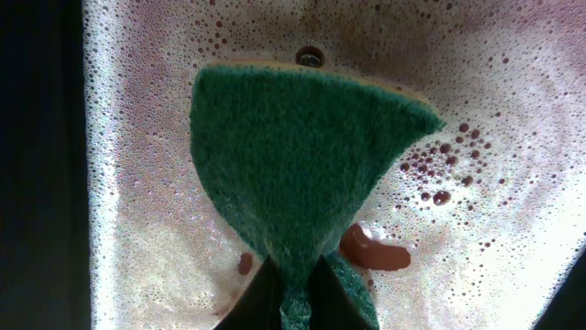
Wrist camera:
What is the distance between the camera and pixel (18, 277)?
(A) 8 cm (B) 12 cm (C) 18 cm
(B) 12 cm
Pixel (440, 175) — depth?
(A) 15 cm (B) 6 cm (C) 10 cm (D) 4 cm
(C) 10 cm
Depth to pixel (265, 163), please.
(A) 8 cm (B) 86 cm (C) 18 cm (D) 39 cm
(A) 8 cm
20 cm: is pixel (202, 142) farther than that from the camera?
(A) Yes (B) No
(B) No
